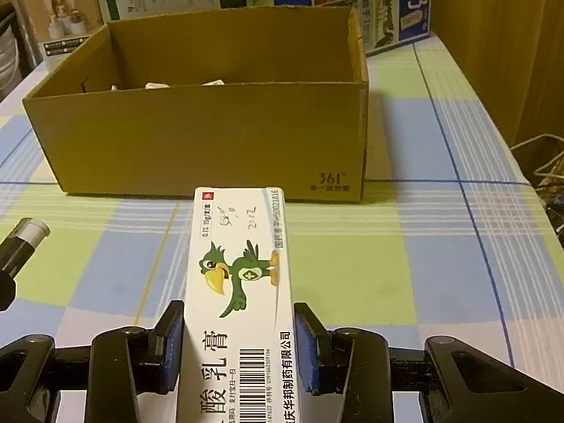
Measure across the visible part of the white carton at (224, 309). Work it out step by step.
Physical size ≈ 3.4 cm
Endpoints: (184, 309), (292, 309)
Apparent size = 292 - 184 = 108 px
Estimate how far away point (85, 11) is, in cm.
59.8
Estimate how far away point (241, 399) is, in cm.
11.6
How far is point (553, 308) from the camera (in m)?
0.289
